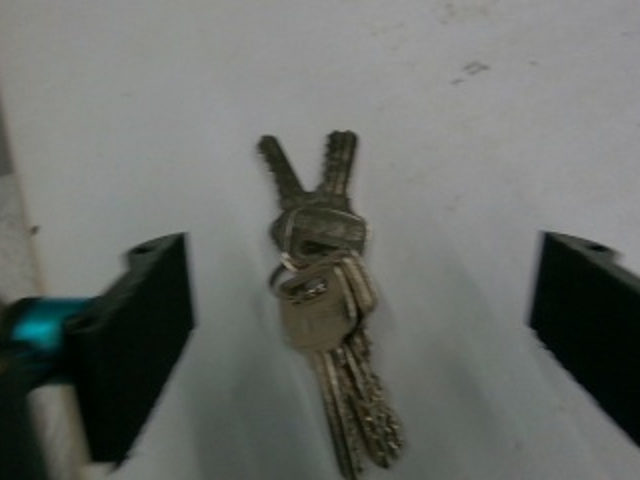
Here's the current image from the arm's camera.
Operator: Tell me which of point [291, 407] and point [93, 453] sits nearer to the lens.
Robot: Point [93, 453].
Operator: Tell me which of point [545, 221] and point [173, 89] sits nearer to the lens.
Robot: Point [545, 221].
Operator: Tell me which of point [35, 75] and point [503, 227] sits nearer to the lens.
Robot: Point [503, 227].
